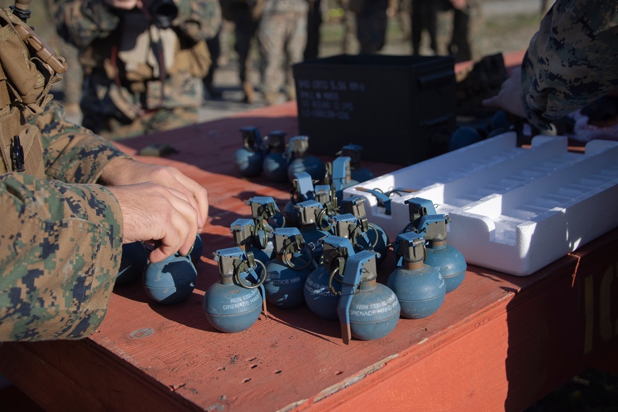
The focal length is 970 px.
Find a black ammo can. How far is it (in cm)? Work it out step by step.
Position in the image: (377, 105)
Endpoints: (297, 100), (454, 110)
Size in pixels = √((454 − 297)² + (110 − 100)²) = 157 px
Actual size ≈ 29.0 cm
Depth = focal length × actual size / size in pixels = 970 × 29.0 / 157 = 179.2 cm
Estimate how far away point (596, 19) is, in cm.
130.1
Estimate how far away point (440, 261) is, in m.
1.209
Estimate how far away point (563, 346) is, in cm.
132.3
